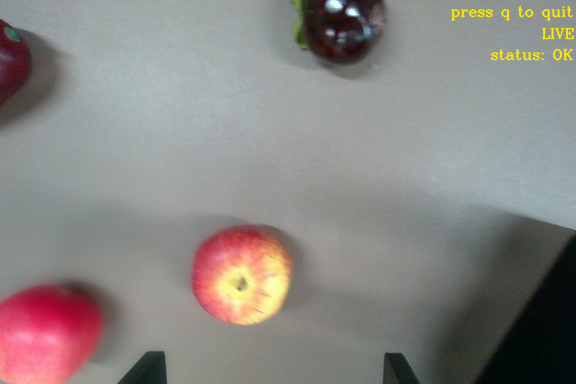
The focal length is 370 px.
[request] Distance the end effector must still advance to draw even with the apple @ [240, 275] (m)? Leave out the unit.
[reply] 0.10
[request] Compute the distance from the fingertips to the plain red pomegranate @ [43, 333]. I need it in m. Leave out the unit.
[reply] 0.21
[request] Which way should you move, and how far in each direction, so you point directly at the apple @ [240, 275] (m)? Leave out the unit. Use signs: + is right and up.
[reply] [-0.03, 0.02]
